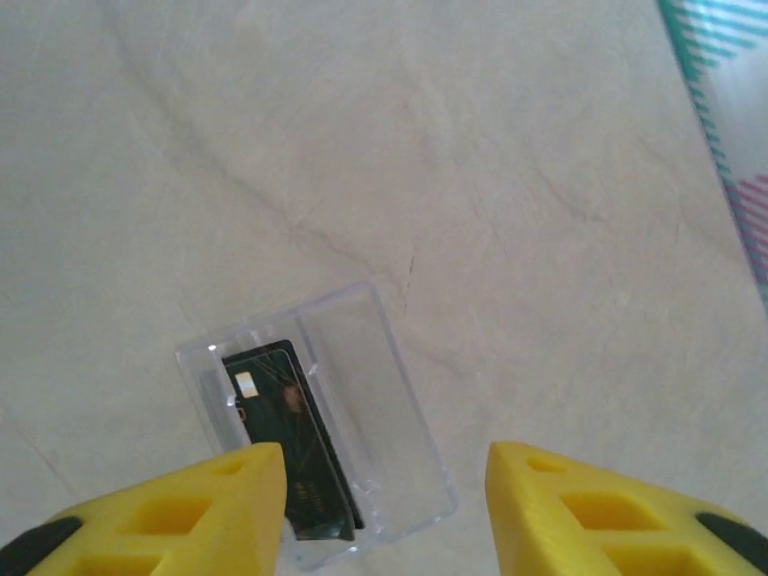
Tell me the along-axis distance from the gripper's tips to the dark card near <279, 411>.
Around 8.7 centimetres
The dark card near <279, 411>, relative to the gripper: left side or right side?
Left
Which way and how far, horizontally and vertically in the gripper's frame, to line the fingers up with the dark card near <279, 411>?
Left 4.4 centimetres / down 6.0 centimetres
